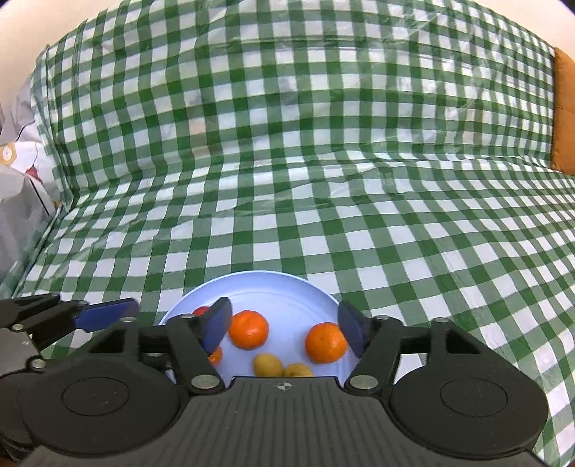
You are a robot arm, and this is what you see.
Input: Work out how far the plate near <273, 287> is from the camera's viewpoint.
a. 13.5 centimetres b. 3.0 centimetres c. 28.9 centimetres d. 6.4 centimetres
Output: c
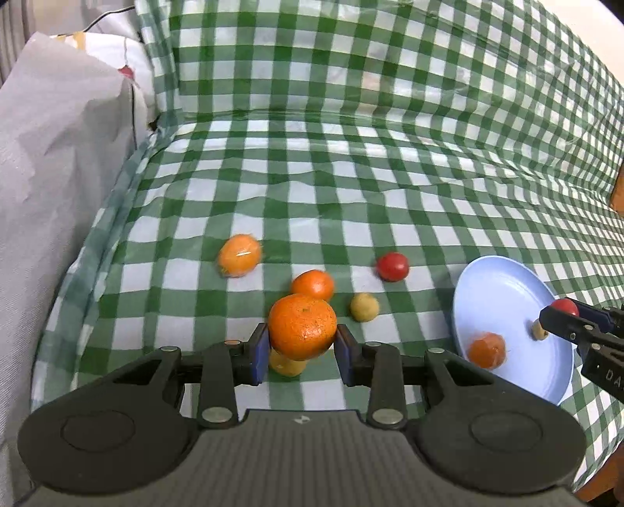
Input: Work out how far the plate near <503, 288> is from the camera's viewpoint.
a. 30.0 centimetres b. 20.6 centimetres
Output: a
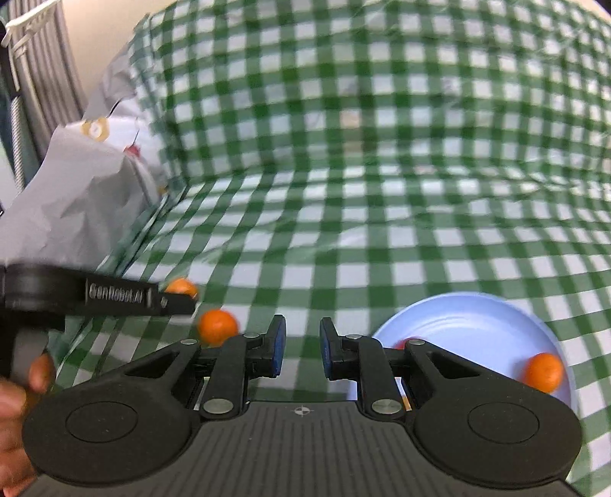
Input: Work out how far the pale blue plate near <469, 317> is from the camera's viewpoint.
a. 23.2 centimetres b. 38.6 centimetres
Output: a
